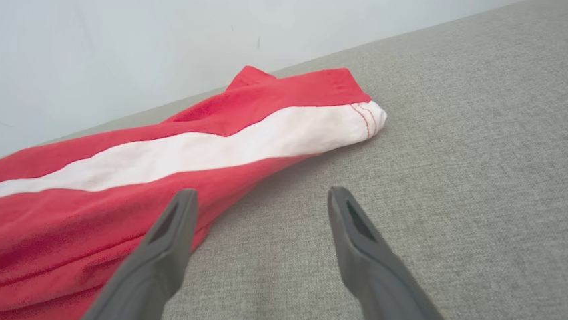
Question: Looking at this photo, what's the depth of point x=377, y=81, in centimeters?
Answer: 28 cm.

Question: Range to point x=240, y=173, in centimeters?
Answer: It's roughly 18 cm from the lens.

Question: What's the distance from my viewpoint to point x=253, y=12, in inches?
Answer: The camera is 22 in from point x=253, y=12.

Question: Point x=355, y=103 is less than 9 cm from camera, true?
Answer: Nope.

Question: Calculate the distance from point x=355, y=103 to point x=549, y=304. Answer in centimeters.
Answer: Straight line: 15 cm.

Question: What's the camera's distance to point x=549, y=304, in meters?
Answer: Its depth is about 0.12 m.

